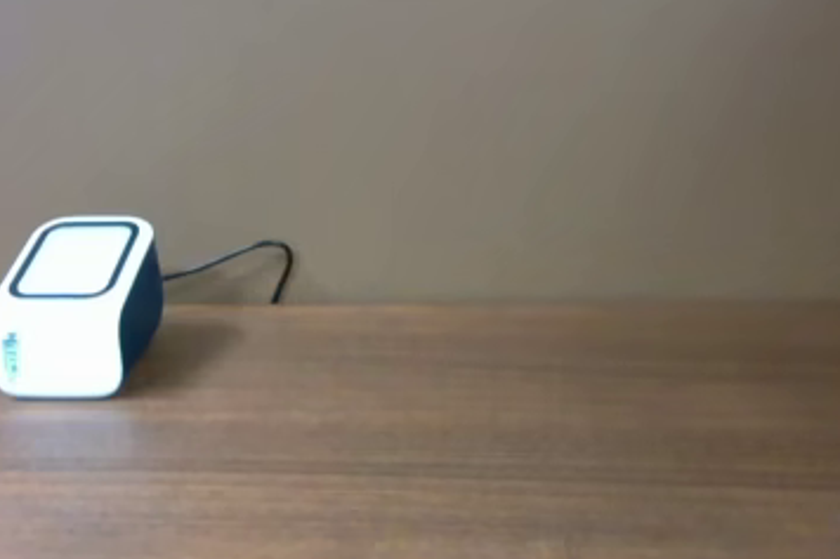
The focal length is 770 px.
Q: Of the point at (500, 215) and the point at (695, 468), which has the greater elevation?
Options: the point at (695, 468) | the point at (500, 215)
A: the point at (500, 215)
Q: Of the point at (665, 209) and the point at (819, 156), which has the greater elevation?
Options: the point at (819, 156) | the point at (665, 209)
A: the point at (819, 156)
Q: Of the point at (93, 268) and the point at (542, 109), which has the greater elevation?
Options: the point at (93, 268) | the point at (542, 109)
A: the point at (542, 109)
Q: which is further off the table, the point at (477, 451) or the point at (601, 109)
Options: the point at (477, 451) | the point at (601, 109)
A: the point at (601, 109)
